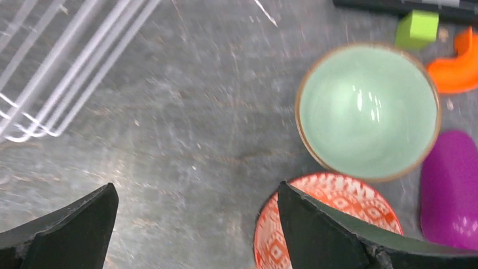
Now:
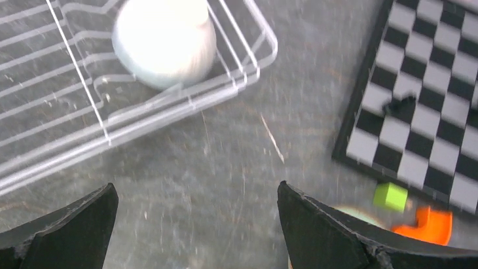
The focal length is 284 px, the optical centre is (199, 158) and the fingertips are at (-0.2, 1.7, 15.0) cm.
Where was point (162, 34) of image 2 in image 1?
out of view
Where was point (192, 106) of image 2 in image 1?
out of view
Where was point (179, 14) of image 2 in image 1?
out of view
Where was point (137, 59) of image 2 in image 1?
out of view
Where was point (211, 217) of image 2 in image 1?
[207, 107]
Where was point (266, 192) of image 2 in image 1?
[263, 65]
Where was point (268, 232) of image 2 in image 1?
[274, 108]
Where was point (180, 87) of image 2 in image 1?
out of view
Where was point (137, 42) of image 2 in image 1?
out of view
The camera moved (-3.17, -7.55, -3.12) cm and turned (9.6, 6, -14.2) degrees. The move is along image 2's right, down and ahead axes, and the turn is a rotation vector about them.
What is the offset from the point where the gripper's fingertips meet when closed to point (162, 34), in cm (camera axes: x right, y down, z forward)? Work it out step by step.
In image 1: out of view, so can't triangulate
Depth by eye ≈ 27.0 cm
Right of the camera = (x − centre x) × depth / focal length = (162 − 199) × 27.0 / 284 = -3.5 cm
Down from the camera = (y − centre y) × depth / focal length = (34 − 158) × 27.0 / 284 = -11.8 cm
From the fingertips = (right, down, depth) − fingertips = (-3.5, -11.8, 27.0) − (-0.2, 1.7, 15.0) = (-3.3, -13.5, 12.0) cm
Is that point where the fingertips would close? no
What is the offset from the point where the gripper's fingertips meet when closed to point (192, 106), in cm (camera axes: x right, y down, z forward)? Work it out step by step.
In image 1: out of view, so can't triangulate
Depth by eye ≈ 37.1 cm
Right of the camera = (x − centre x) × depth / focal length = (192 − 199) × 37.1 / 284 = -0.9 cm
Down from the camera = (y − centre y) × depth / focal length = (106 − 158) × 37.1 / 284 = -6.8 cm
From the fingertips = (right, down, depth) − fingertips = (-0.9, -6.8, 37.1) − (-0.2, 1.7, 15.0) = (-0.7, -8.5, 22.1) cm
Is that point where the fingertips would close? no
